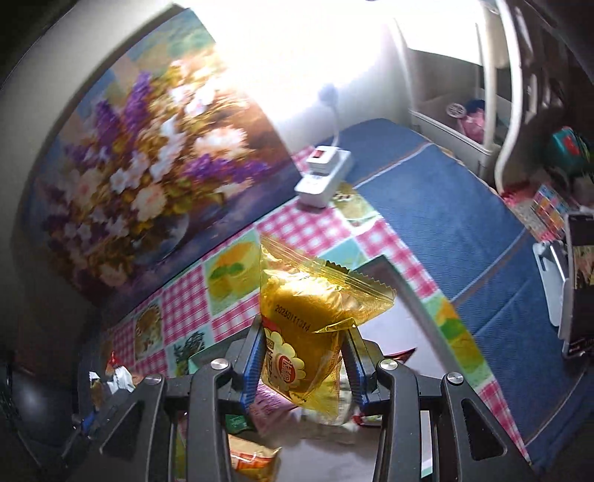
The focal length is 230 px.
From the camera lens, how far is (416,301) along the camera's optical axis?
20.6 cm

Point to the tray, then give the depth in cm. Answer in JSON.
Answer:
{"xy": [394, 326], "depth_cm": 22.0}

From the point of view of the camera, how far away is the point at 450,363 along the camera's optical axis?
0.551 feet

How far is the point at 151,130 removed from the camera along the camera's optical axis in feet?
0.81

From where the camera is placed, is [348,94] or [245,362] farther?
[348,94]

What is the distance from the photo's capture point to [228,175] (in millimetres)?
328

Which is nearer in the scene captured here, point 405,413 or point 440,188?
point 405,413

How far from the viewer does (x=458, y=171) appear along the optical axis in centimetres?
27.6

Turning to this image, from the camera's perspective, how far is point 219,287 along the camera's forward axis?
34.6 cm

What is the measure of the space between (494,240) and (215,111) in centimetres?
42.0

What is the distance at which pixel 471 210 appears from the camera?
0.793 feet

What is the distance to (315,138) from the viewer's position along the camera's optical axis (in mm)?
431

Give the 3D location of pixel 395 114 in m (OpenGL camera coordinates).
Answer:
(0.223, 0.347, -0.423)

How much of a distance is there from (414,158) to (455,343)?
0.29 m

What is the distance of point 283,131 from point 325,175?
0.532ft

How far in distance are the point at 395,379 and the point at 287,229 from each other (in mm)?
301

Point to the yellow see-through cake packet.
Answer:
(316,315)

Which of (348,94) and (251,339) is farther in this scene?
(348,94)

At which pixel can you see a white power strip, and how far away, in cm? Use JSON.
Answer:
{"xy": [325, 174], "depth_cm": 33.1}

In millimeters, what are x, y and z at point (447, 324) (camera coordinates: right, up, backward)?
(154, -67, -198)
